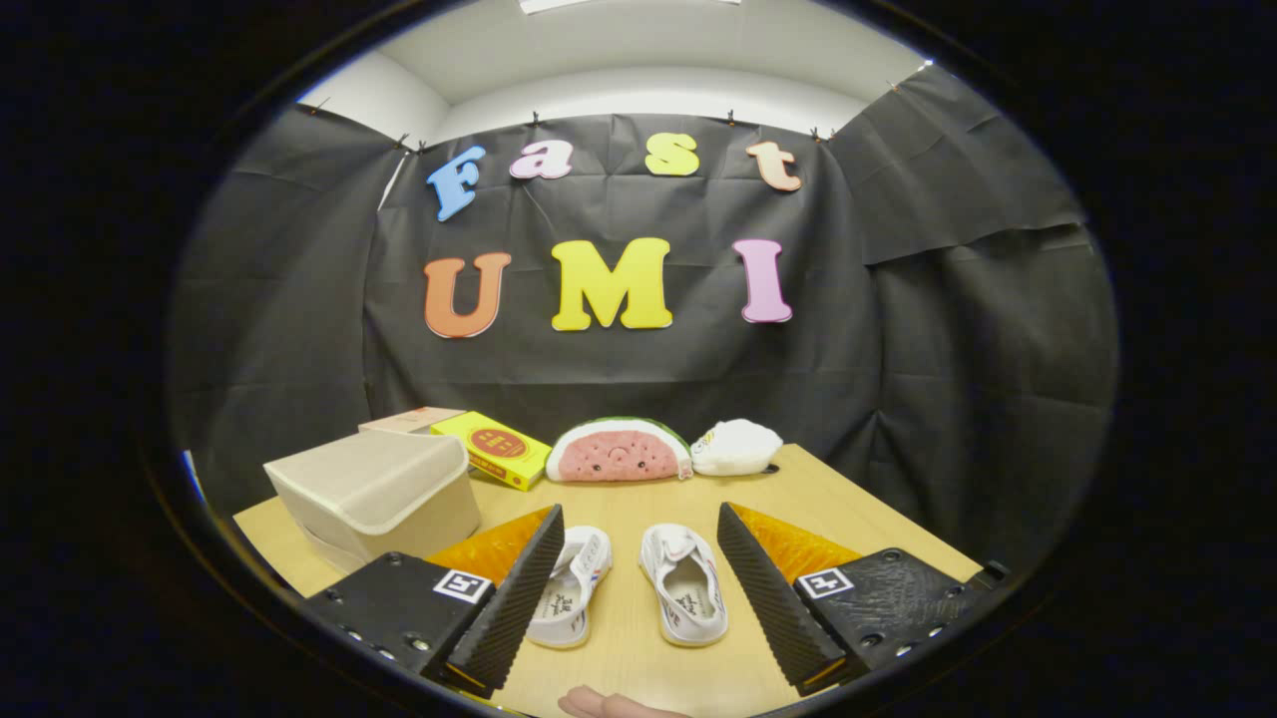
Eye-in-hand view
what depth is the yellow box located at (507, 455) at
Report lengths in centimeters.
Looks like 60.6 cm.
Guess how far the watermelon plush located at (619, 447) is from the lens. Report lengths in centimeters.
About 60.8 cm.
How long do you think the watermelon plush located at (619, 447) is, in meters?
It's 0.277 m long.
